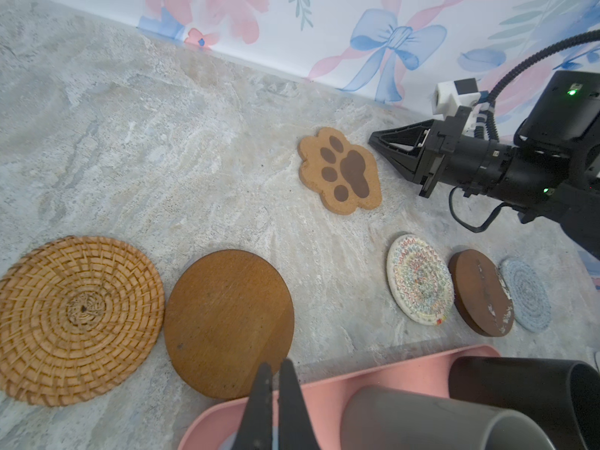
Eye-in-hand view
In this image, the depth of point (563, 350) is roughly 42.7 centimetres.
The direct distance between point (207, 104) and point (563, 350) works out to 60.5 centimetres.
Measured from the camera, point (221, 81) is 30.1 centimetres away.
